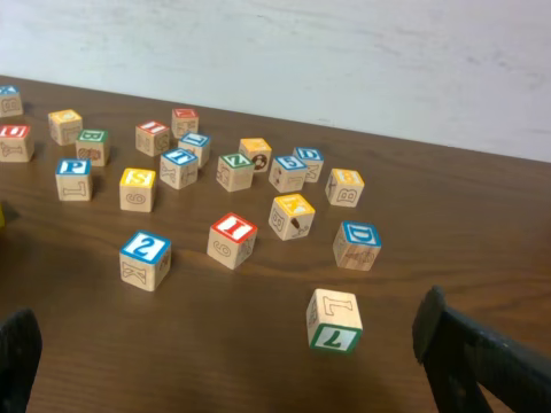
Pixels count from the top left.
(1) What direction, left or right, puts the gripper in line with the block located at (147, 250)? Tell me briefly.
Solution: My answer: left.
(2) Does the yellow-faced cube located at (139, 178) lie left or right of the jaws? Tell me briefly.
Solution: Easy: left.
(3) How far does the hand have to reach forward to get level with the block located at (147, 250)? Tell me briefly.
Solution: Still 168 millimeters.
(4) Along the tool's pointing axis, how far past the tip is the yellow-faced cube located at (139, 178)? Tell me briefly.
Solution: 260 millimeters more.
